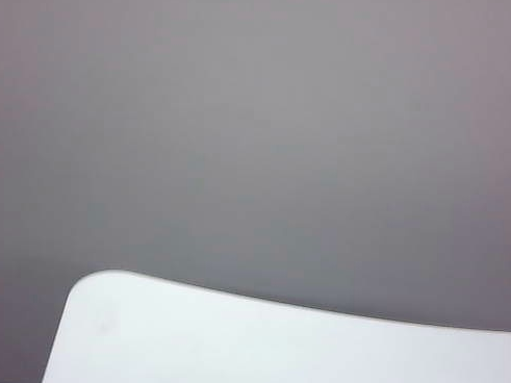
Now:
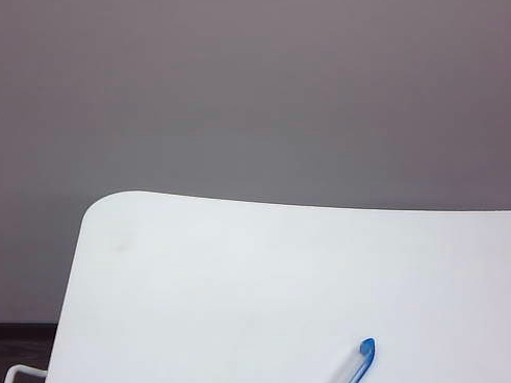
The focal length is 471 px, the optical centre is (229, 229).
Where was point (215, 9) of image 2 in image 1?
[212, 110]
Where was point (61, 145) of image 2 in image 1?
[44, 209]
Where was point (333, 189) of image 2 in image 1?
[299, 282]
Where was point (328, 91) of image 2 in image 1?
[304, 193]
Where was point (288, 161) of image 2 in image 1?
[261, 251]
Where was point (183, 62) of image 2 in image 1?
[176, 151]
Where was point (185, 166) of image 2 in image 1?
[162, 243]
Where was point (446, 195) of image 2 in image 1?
[403, 300]
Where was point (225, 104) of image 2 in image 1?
[208, 192]
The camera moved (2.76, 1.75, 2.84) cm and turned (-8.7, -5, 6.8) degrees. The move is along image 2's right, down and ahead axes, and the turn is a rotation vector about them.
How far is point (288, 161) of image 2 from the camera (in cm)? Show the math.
Same point in image 1: (261, 251)
Lens distortion: small
With the camera's turn undone = (261, 251) rotated by (8.7, 5, -6.8) degrees = (301, 173)
Parallax in x = 301 - 288 = 13 px
Pixels from centre = 301 - 229 = 72 px
Depth = (focal length * move right - pixels from centre * move ahead) / parallax = (471 * 2.76 - 72 * 2.84) / 13 = (1299.96 - 204.48) / 13 = 1095.48 / 13 = 84.3 cm
